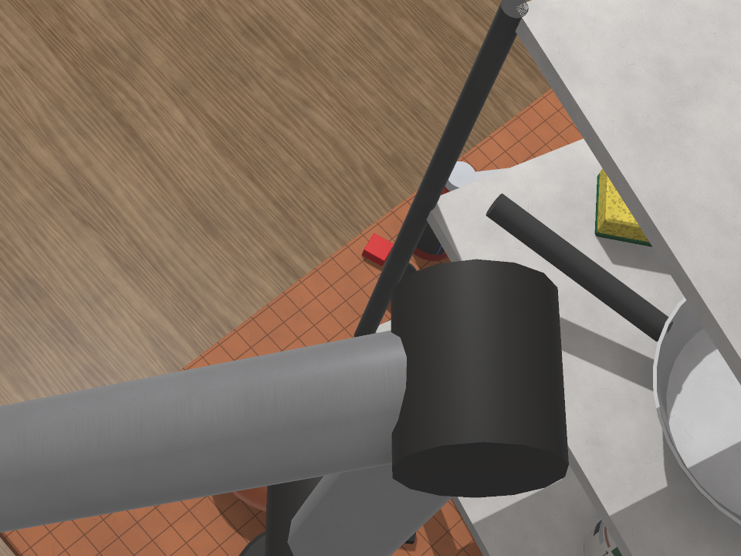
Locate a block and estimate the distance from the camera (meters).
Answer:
(377, 249), 1.489 meters

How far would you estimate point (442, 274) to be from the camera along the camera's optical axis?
0.810m

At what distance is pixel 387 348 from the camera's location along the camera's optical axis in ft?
2.676

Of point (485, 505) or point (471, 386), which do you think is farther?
point (485, 505)

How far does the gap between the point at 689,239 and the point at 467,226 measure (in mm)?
319

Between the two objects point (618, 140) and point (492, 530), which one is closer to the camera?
point (618, 140)

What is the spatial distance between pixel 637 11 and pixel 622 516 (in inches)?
15.42

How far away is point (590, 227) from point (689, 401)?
170mm

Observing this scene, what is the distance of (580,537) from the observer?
54.80 inches

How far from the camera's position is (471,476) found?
0.814 meters

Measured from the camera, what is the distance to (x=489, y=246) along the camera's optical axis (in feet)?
3.913

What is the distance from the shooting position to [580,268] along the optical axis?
1132 mm

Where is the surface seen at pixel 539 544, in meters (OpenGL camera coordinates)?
(0.163, -0.257, -1.381)

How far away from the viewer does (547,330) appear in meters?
0.810

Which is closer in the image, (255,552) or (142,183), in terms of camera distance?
(255,552)

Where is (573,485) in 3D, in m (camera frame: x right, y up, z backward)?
(0.200, -0.205, -1.414)

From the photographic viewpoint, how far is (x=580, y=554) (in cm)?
138.4

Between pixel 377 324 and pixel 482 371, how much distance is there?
0.633 metres
